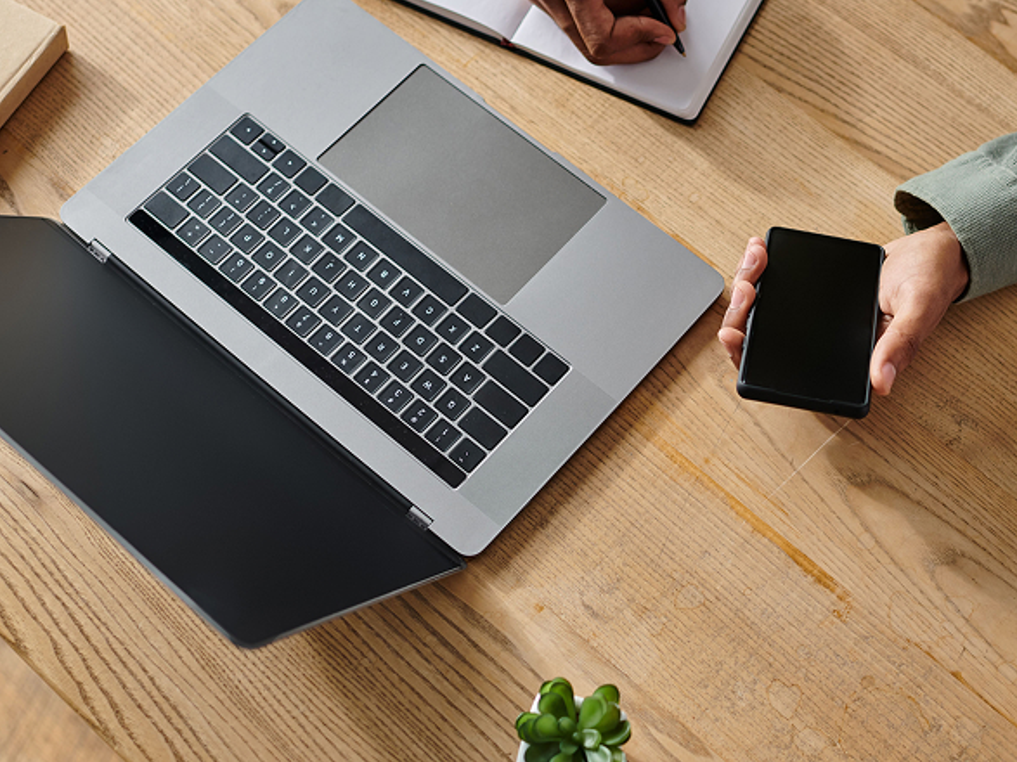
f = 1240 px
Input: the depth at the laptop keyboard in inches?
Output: 31.9
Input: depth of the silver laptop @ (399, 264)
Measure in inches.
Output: 32.1
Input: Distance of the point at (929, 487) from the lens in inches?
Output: 31.8
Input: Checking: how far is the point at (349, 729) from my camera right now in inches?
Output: 29.9
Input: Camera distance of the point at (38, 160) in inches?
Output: 33.7
